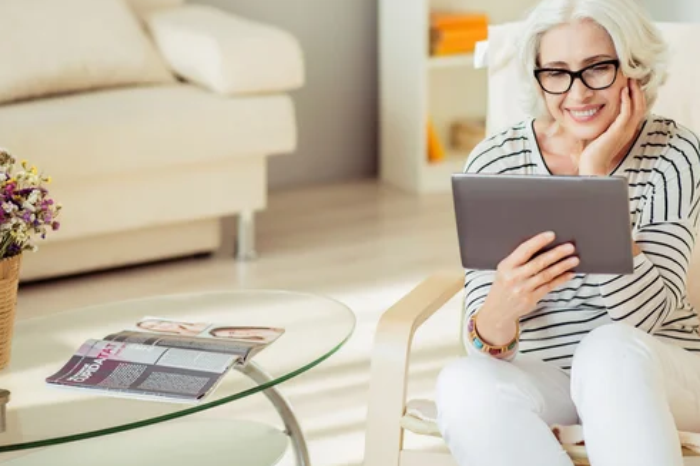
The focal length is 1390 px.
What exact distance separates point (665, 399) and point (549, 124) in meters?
0.54

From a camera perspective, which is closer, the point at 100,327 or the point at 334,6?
the point at 100,327

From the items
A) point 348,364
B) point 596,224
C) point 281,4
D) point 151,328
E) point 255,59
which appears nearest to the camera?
point 596,224

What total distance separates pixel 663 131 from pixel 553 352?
1.26 ft

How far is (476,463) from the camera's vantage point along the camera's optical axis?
192 centimetres

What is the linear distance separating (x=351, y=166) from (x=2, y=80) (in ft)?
5.41

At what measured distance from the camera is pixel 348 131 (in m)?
5.20

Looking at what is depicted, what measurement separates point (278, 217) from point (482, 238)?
2.78 meters

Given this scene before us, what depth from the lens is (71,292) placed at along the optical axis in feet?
12.7

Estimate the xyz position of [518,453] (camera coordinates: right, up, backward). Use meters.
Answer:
(0.23, -0.30, -1.89)

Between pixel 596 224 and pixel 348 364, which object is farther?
pixel 348 364

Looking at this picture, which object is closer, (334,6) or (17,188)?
(17,188)

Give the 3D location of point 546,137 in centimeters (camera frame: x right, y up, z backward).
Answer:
(31, 15, -220)

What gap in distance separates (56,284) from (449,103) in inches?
76.5

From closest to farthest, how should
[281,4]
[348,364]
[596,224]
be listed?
[596,224], [348,364], [281,4]

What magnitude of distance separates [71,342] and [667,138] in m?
1.02

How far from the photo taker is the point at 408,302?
2183 millimetres

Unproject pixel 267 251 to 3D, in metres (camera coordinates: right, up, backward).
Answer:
(-0.25, -0.06, -4.26)

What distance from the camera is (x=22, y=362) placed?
7.28 ft

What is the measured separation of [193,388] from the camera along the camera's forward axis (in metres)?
2.04

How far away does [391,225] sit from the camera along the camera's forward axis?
4531mm

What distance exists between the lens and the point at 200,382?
2058 millimetres

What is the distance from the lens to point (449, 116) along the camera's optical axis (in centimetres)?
532
